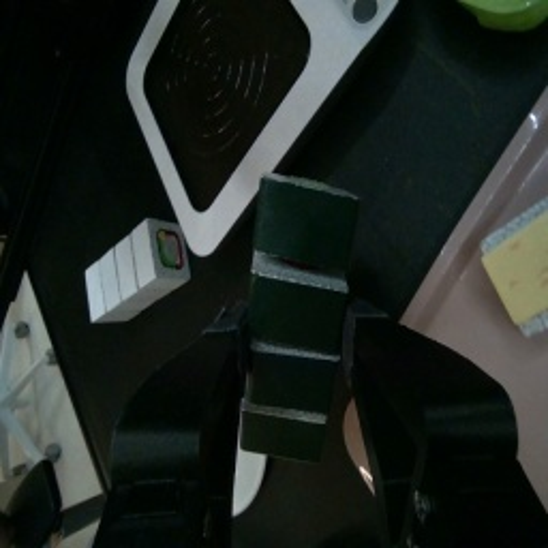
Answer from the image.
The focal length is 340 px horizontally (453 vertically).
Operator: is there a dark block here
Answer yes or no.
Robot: Yes.
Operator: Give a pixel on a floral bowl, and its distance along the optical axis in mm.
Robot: I don't see any floral bowl in this image.
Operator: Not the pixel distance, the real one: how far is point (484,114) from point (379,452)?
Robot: Approximately 135 mm.
